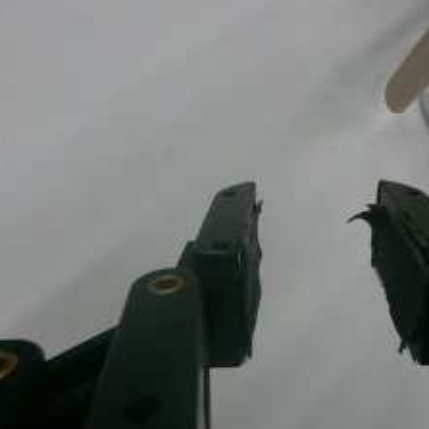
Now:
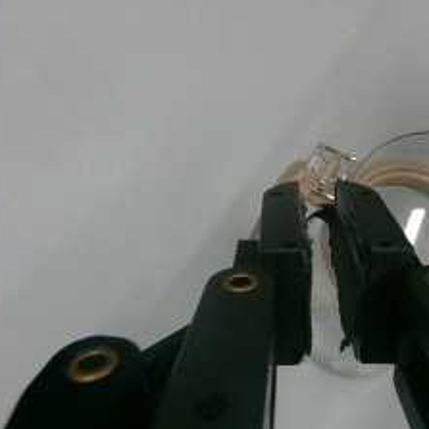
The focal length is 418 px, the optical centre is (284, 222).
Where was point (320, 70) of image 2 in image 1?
out of view
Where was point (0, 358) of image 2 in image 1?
[129, 143]
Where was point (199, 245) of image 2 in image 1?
[338, 94]
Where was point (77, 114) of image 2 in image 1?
out of view
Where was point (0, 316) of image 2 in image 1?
[135, 104]
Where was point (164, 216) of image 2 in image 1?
[308, 55]
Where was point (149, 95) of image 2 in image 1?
out of view
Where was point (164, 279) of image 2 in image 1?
[296, 118]
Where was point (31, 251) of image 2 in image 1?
[173, 51]
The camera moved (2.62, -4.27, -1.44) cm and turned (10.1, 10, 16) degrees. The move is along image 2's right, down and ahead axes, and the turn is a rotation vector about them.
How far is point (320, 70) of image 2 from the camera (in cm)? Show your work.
Match in image 1: out of view, so can't triangulate
Depth by eye ≈ 37.1 cm
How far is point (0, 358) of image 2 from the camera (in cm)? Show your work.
Match in image 1: (129, 143)
Lens distortion: small
Without the rotation = (129, 143) rotated by (-10.1, -10, -16) degrees = (35, 273)
Parallax in y = 273 - 358 = -85 px
Pixels from centre = 273 - 222 = 51 px
Depth = (focal length × move down - pixels from centre × move ahead) / parallax = (418 × (-4.27) - 51 × (-1.44)) / (-85) = (-1784.86 - (-73.44)) / (-85) = -1711.42 / (-85) = 20.1 cm
